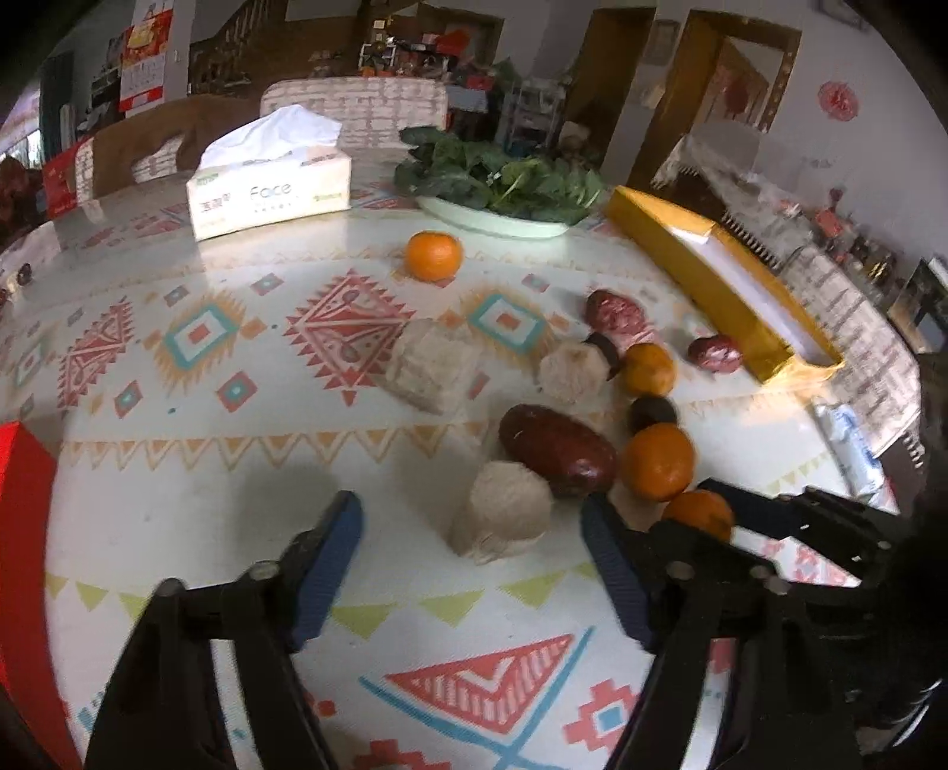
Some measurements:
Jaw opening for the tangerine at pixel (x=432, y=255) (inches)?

1.4 inches

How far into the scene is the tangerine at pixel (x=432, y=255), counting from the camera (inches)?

7.9 inches from the camera.

